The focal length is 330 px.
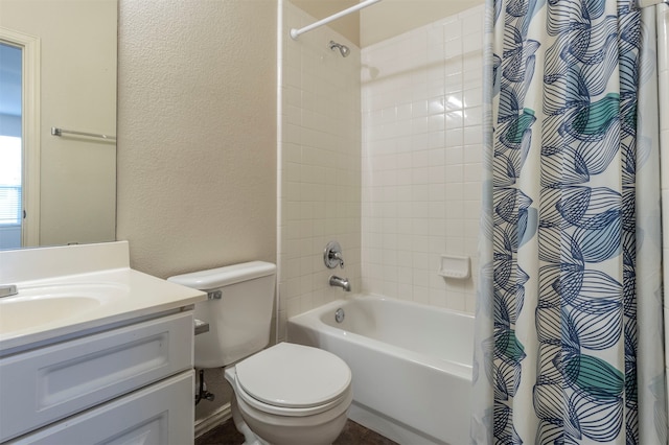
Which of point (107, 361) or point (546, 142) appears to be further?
point (546, 142)

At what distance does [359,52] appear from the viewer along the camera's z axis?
7.43 feet

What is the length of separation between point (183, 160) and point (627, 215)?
1.48 meters

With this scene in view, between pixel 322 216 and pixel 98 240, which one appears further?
pixel 322 216

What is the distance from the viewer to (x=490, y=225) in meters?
1.06

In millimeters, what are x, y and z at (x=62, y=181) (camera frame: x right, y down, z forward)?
(-867, -131, 1058)

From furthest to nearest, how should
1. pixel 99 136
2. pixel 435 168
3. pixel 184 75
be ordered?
pixel 435 168 → pixel 184 75 → pixel 99 136

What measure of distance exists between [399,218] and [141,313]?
1.61m

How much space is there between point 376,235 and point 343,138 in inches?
26.4

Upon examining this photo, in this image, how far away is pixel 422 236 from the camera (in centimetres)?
201

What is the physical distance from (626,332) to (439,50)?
1.68 metres

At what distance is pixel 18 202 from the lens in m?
0.97

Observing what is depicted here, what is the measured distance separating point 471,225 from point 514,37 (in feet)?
3.22

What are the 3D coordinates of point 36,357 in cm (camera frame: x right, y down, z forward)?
(-56, 25, 62)

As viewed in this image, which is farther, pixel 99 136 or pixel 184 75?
pixel 184 75

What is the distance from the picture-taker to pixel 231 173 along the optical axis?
152 centimetres

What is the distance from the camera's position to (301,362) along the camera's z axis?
122cm

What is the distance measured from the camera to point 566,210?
0.91 metres

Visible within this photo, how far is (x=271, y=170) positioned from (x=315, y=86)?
0.60m

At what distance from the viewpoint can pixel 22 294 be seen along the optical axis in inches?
35.2

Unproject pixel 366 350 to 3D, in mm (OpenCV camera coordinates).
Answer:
(138, 555, 1440)

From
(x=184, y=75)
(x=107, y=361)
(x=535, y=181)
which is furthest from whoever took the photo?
(x=184, y=75)

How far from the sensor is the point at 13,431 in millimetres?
600
